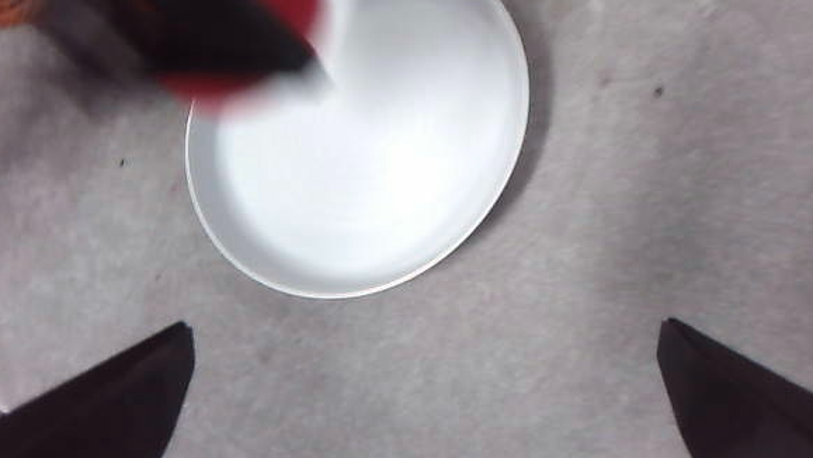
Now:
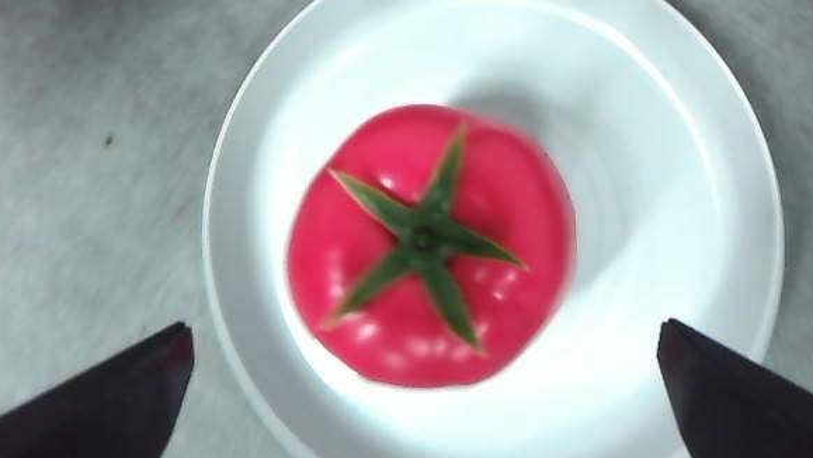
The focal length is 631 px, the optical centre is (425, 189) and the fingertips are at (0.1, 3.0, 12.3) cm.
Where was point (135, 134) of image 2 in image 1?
[139, 152]
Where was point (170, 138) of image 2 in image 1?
[162, 146]
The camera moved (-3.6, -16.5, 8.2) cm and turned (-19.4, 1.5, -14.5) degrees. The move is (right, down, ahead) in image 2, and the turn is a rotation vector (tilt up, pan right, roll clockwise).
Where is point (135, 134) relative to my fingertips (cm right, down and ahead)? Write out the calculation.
Match in image 1: (139, 152)
Lens distortion: small
With the camera's turn undone = (139, 152) rotated by (19.4, -1.5, 14.5) degrees = (137, -160)
Shift in y = -160 - 134 = -294 px
Pixels from centre = -160 - 189 = -349 px
Depth = (focal length * move down - pixels from centre * move ahead) / shift = (631 * (-16.5) - (-349) * 8.2) / (-294) = (-10411.5 - (-2861.8)) / (-294) = -7549.7 / (-294) = 25.7 cm
Right of the camera = (x - centre x) * depth / focal length = (135 - 425) * 25.7 / 631 = -11.8 cm
Down from the camera = (y - centre y) * depth / focal length = (134 - 189) * 25.7 / 631 = -2.2 cm
From the fingertips = (right, down, depth) - fingertips = (-11.8, -2.2, 25.7) - (0.1, 3.0, 12.3) = (-11.9, -5.2, 13.4) cm
If I closed now, would that point be between the fingertips? no
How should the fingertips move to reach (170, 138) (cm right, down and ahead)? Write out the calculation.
Match in image 1: (162, 146)
Lens distortion: small
With the camera's turn undone = (162, 146) rotated by (19.4, -1.5, 14.5) degrees = (164, -160)
Shift in y = -160 - 138 = -298 px
Pixels from centre = -160 - 189 = -349 px
Depth = (focal length * move down - pixels from centre * move ahead) / shift = (631 * (-16.5) - (-349) * 8.2) / (-298) = (-10411.5 - (-2861.8)) / (-298) = -7549.7 / (-298) = 25.3 cm
Right of the camera = (x - centre x) * depth / focal length = (170 - 425) * 25.3 / 631 = -10.2 cm
Down from the camera = (y - centre y) * depth / focal length = (138 - 189) * 25.3 / 631 = -2.0 cm
From the fingertips = (right, down, depth) - fingertips = (-10.2, -2.0, 25.3) - (0.1, 3.0, 12.3) = (-10.3, -5.0, 13.0) cm
If I closed now, would that point be between the fingertips? no
